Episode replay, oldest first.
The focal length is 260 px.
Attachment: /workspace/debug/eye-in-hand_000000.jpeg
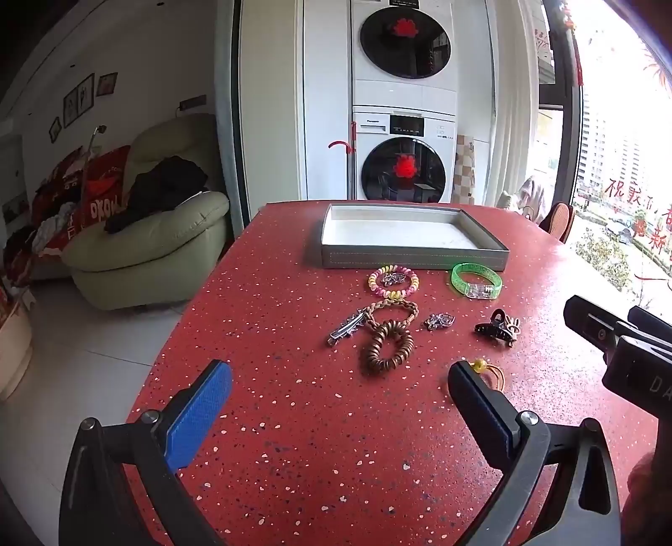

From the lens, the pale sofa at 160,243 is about 84.9 centimetres away.
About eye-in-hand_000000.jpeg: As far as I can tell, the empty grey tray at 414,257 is 34.6 centimetres from the camera.
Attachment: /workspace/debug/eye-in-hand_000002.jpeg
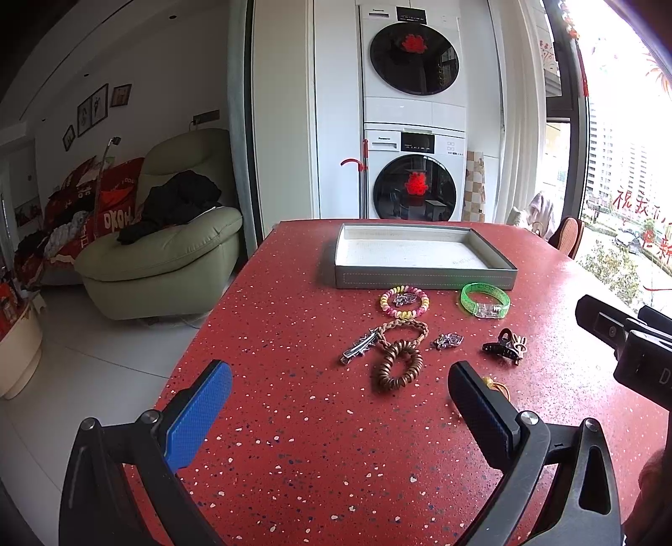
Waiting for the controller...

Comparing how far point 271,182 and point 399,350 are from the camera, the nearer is point 399,350.
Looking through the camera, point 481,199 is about 138.8 centimetres away.
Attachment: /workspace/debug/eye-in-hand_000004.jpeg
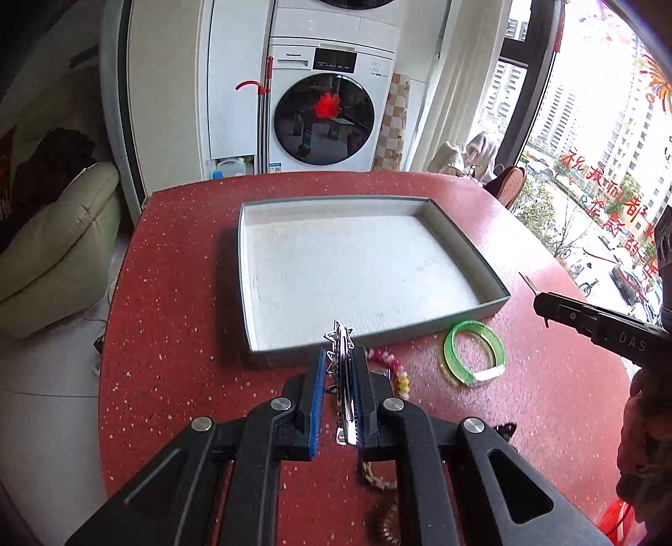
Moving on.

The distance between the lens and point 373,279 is 29.1 centimetres.
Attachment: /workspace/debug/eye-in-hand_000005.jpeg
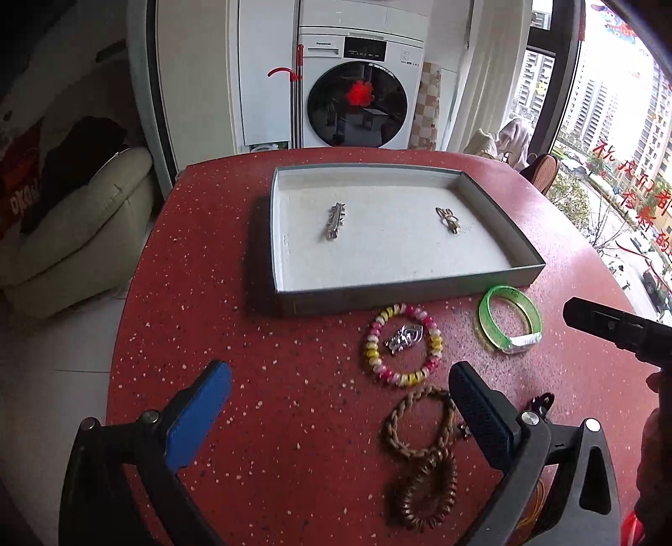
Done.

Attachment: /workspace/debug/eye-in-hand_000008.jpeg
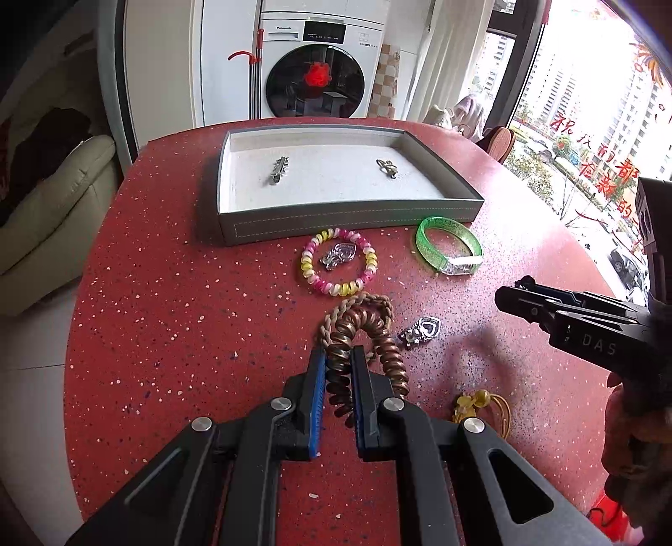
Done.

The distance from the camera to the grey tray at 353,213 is 22.6 centimetres.
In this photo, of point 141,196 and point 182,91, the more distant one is point 182,91.
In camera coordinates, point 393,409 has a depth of 7.3 centimetres.
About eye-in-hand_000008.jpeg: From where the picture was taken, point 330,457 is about 12.8 centimetres away.
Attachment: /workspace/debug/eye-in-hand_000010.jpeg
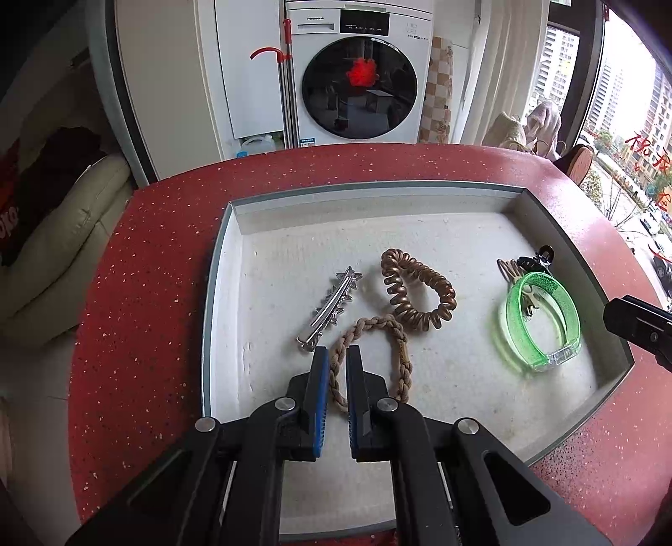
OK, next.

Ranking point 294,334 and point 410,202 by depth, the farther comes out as point 410,202.
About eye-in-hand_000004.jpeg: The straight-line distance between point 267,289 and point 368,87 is 120.2 centimetres.
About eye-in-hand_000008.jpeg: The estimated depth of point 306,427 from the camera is 6.8 centimetres.
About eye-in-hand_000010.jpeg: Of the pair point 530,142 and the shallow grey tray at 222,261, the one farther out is point 530,142.
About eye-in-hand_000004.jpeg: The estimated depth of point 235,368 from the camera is 20.5 centimetres.
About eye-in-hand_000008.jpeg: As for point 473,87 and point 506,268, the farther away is point 473,87.
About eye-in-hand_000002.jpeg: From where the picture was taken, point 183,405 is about 7.1 centimetres away.
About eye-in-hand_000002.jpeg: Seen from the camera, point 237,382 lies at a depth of 22.9 centimetres.
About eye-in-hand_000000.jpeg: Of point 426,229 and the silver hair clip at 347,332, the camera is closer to the silver hair clip at 347,332.
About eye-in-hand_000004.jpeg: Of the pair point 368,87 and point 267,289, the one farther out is point 368,87.
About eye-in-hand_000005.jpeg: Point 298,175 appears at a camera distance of 32.0 centimetres.
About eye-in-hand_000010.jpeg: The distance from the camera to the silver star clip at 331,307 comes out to 15.6 centimetres.
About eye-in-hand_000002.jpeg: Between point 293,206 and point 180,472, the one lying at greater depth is point 293,206.
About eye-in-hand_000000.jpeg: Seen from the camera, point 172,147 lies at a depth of 116.3 centimetres.
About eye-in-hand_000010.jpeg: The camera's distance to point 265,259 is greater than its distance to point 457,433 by 12.4 centimetres.
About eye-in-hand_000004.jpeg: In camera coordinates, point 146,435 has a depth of 14.7 centimetres.
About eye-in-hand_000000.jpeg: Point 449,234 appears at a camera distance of 46.5 centimetres.
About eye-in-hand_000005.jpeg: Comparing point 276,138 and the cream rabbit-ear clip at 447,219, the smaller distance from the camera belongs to the cream rabbit-ear clip at 447,219.
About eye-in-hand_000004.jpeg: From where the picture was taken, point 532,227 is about 342.7 centimetres away.
